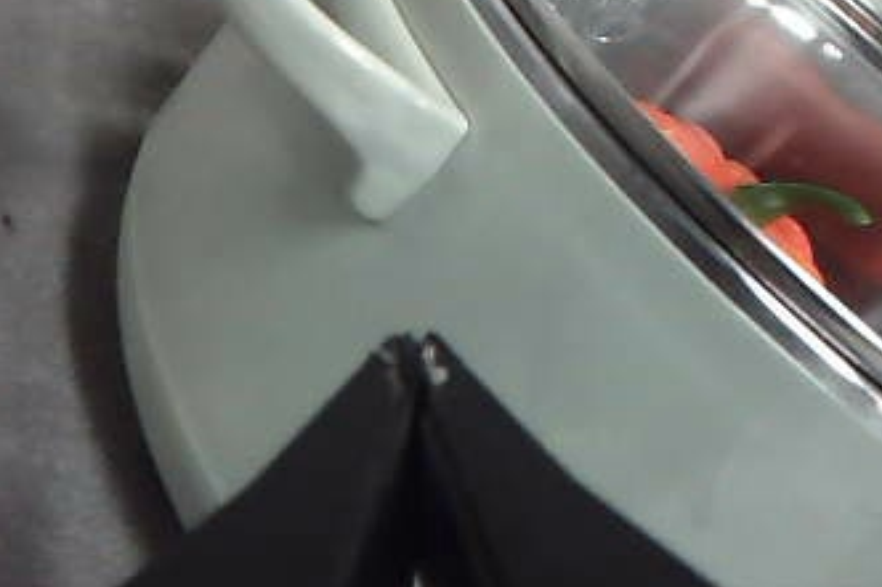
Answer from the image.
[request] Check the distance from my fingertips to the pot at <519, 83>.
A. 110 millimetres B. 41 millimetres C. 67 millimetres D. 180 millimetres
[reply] C. 67 millimetres
